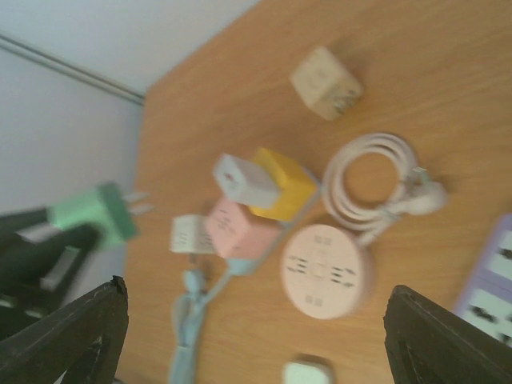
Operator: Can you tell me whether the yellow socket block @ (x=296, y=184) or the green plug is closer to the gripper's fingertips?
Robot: the green plug
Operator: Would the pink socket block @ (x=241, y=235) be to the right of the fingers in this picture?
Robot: nope
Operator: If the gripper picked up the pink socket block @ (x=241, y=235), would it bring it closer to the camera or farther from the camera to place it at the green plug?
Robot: closer
